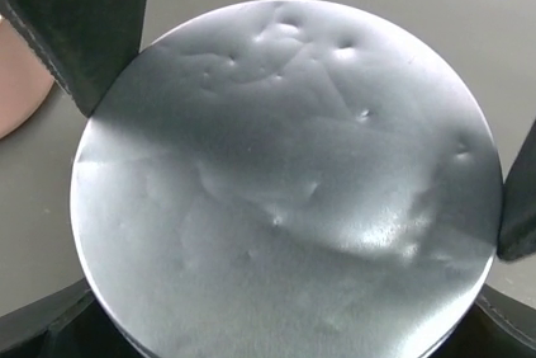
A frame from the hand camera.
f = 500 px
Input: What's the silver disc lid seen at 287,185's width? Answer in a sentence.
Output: Measured across, the silver disc lid seen at 287,185 comes to 7.9 cm.
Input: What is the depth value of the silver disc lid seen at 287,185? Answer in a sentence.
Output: Seen from the camera, the silver disc lid seen at 287,185 lies at a depth of 9.0 cm.
